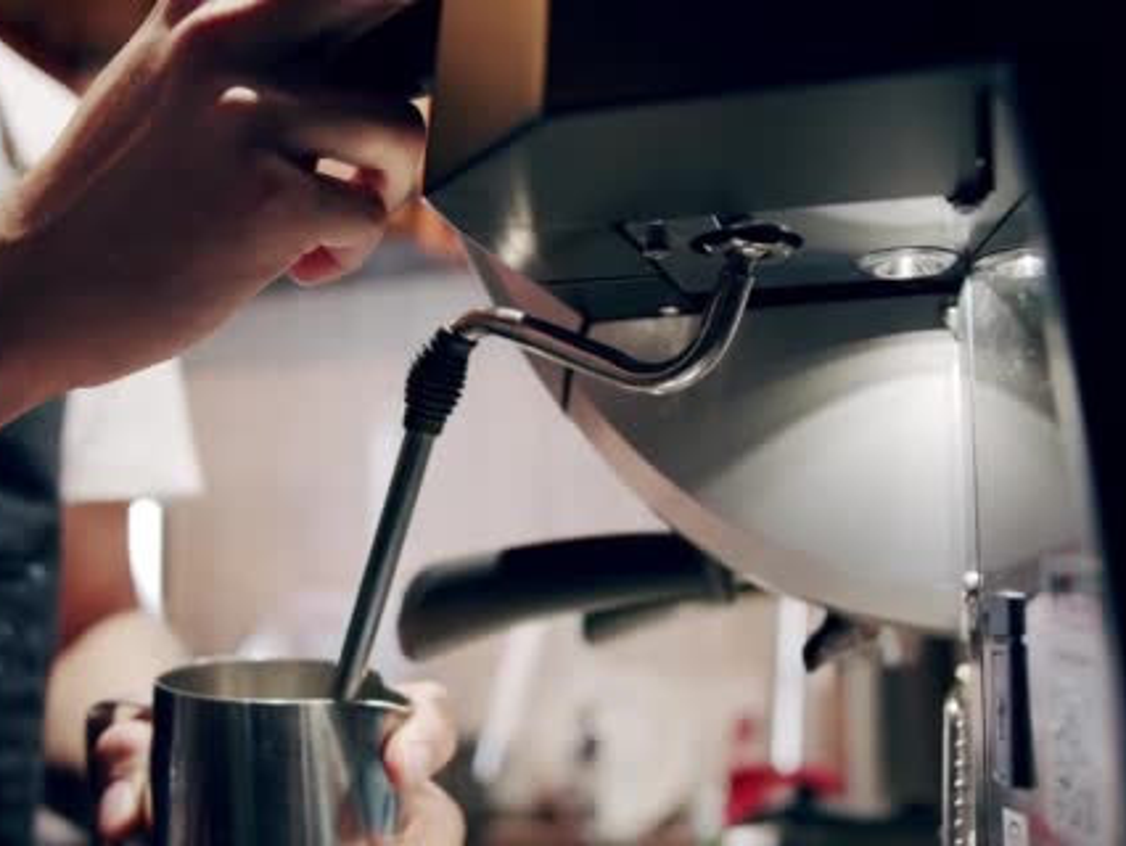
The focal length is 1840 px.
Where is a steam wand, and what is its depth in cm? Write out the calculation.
Pixel: (561, 350)
Edge pixels: (339, 667), (783, 228)
Apparent size = sqrt((783 - 339)^2 + (667 - 228)^2) = 624 px
Actual size: about 20.0 cm
Distance = focal length * actual size / apparent size = 1840 * 20.0 / 624 = 59.0 cm
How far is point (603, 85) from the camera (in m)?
0.479
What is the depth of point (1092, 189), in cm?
44.3
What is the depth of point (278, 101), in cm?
56.4
